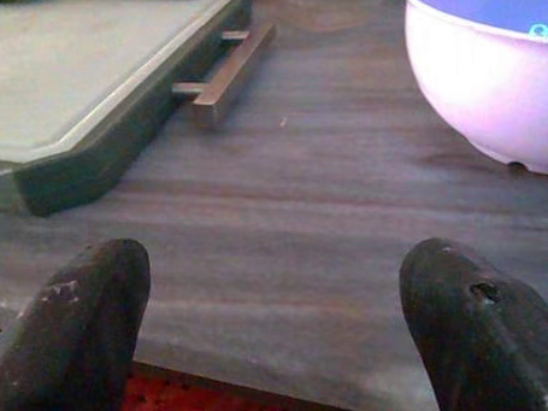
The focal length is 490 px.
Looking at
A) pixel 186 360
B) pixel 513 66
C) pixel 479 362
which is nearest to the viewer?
pixel 479 362

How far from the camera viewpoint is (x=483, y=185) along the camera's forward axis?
0.199 meters

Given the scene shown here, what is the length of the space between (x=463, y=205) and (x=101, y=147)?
0.142m

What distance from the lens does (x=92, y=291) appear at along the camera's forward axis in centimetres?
7.1

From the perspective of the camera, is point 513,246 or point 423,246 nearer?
point 423,246

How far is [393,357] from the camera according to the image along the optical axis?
0.133 metres

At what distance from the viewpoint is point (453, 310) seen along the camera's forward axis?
7.7 cm

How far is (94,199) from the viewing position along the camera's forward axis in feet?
0.632

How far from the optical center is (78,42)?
0.293 metres

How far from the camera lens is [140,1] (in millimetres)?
368

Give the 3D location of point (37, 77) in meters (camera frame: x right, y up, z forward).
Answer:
(-0.122, 0.066, 0.250)

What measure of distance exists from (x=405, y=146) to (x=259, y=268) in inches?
3.95

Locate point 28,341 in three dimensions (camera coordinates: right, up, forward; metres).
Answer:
(-0.032, -0.018, 0.060)

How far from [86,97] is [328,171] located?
11.9 cm

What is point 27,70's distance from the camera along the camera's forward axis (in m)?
0.258

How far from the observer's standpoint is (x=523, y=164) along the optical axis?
0.684 ft

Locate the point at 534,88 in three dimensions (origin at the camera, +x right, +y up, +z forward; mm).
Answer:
(83, 37, 164)

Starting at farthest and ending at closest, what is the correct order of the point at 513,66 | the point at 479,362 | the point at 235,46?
1. the point at 235,46
2. the point at 513,66
3. the point at 479,362

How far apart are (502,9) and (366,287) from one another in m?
0.175

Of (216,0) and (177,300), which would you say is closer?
(177,300)

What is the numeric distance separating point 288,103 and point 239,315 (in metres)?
0.145

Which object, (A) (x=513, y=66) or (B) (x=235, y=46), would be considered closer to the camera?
(A) (x=513, y=66)
